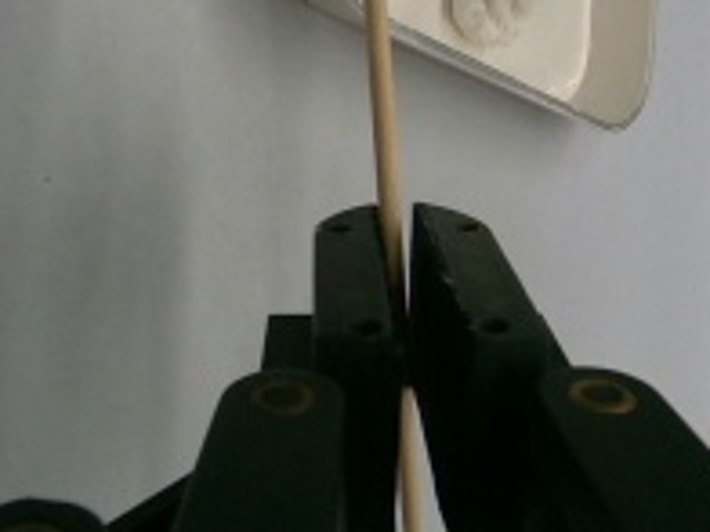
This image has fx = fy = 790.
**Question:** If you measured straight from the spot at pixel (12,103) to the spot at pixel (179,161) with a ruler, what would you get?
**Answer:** About 2.9 centimetres

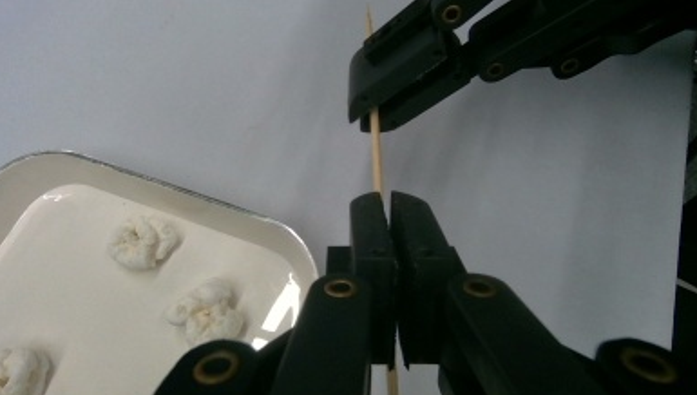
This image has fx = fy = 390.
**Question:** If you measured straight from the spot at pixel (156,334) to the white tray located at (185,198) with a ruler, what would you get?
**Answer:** About 5.4 centimetres

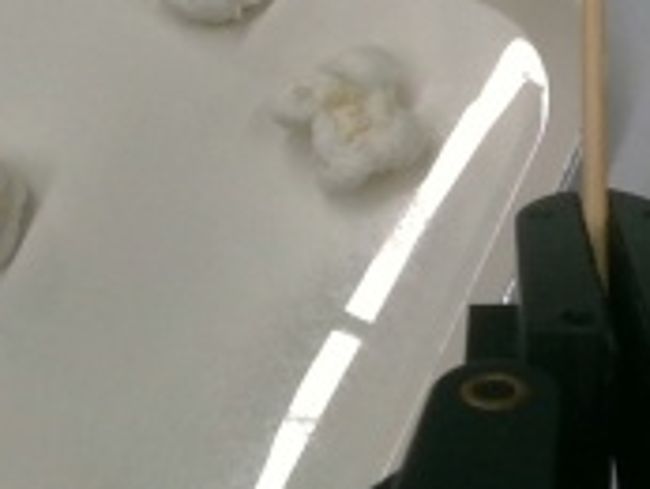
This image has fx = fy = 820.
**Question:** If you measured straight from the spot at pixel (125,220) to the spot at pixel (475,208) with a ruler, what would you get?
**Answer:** About 6.4 centimetres

